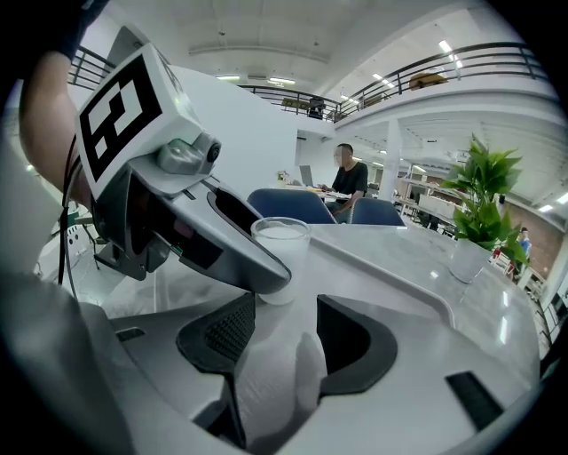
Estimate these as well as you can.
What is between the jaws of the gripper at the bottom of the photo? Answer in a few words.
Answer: crumpled white tissue or cloth
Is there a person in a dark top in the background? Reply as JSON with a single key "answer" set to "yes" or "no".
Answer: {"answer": "yes"}
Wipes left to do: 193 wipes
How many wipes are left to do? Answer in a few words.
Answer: 193 wipes
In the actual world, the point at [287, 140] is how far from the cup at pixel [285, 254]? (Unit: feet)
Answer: ~10.0 feet
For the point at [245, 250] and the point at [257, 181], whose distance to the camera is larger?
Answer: the point at [257, 181]
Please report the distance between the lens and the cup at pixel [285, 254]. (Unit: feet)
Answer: ~0.4 feet
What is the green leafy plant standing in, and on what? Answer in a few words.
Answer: a whitish pot on the table
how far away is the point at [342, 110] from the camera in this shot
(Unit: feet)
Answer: ~11.7 feet
